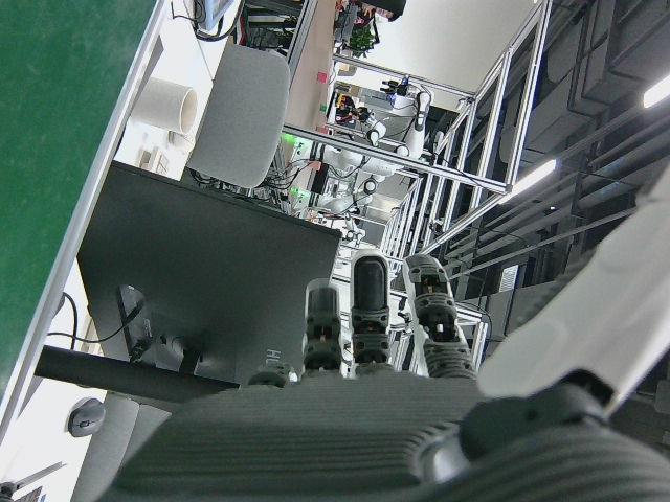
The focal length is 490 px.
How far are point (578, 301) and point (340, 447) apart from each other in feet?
0.162

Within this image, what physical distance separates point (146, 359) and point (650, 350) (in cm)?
72.9

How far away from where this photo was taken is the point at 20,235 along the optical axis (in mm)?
197

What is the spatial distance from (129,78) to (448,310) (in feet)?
0.639

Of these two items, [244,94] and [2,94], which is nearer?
[2,94]

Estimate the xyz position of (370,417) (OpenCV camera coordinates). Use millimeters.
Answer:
(6, 31, 94)

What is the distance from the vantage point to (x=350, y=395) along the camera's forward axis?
4.01 inches

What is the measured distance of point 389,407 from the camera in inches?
3.85

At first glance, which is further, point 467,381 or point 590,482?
point 467,381

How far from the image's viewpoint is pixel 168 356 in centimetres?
68.4

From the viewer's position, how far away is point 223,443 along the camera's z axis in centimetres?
9.0

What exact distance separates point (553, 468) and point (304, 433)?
4.2 cm

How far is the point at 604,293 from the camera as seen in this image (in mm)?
82

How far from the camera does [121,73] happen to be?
0.781 ft

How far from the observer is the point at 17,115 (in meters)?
0.175

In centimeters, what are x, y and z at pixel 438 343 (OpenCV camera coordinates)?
(4.1, 3.6, 19.6)

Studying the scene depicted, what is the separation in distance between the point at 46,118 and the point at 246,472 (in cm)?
17.3

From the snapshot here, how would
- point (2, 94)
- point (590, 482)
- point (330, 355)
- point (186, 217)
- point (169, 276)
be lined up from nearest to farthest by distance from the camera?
point (590, 482) → point (2, 94) → point (330, 355) → point (186, 217) → point (169, 276)

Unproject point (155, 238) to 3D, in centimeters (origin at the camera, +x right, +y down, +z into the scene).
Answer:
(-20.6, -1.8, 55.2)

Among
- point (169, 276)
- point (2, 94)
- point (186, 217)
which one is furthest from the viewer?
point (169, 276)

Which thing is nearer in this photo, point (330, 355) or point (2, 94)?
point (2, 94)

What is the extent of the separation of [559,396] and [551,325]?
15 millimetres

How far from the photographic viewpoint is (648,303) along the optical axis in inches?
3.06
